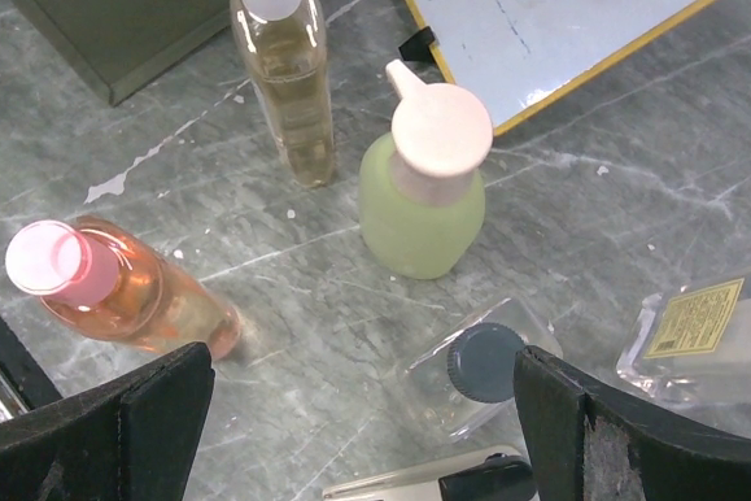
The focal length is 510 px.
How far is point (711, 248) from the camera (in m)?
0.43
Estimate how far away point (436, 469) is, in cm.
37.3
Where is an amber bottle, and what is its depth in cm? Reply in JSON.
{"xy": [288, 88], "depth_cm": 28.7}
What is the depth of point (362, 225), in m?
0.38
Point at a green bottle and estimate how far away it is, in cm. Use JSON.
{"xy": [424, 192], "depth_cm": 25.9}
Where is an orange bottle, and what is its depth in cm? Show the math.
Position in the image: (126, 288)
Opposite edges: (91, 338), (153, 249)
Apparent span = √((153 − 91)² + (338 − 249)²) = 108 px
True span ≈ 4.9 cm
Distance from the camera = focal length × true span / apparent span = 510 × 4.9 / 108 = 23.1 cm
